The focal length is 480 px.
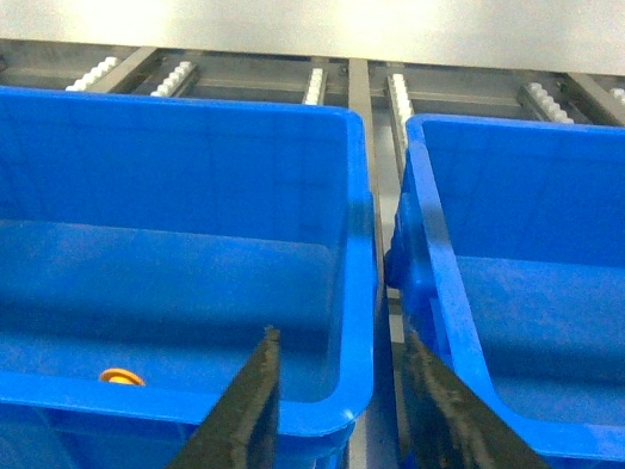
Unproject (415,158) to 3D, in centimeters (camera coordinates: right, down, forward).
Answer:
(8.1, -6.0, 38.3)

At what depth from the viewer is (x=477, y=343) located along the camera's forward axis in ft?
0.755

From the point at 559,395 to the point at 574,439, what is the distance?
252 millimetres

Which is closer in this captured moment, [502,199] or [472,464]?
[472,464]

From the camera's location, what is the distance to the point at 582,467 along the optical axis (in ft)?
0.652

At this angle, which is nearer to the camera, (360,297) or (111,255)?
(360,297)

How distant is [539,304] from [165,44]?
91.3 cm

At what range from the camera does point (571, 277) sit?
517 millimetres

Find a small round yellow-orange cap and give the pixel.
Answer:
[119, 377]

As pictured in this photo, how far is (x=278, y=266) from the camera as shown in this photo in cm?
49.7

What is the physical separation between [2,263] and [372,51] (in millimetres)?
809

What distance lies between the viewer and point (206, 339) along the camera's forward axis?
1.401 ft

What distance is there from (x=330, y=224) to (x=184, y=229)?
16.3cm

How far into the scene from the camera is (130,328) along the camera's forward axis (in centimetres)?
43.2

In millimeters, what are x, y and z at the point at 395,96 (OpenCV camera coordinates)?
(158, -268, 939)

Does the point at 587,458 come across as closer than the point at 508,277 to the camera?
Yes

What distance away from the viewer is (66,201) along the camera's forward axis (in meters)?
0.515

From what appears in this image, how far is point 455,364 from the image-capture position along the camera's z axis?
8.55 inches
